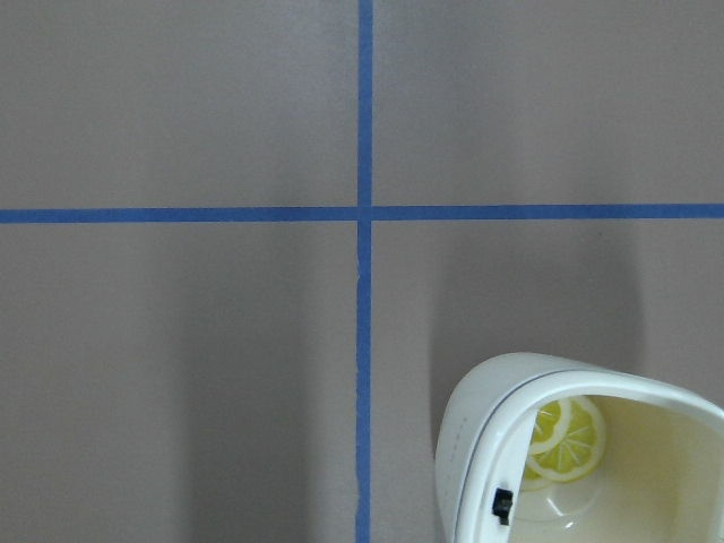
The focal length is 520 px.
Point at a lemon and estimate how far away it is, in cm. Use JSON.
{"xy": [571, 458], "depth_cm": 34.5}
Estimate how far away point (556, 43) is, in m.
0.371
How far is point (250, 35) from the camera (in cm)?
37.6
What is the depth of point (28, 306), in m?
0.372
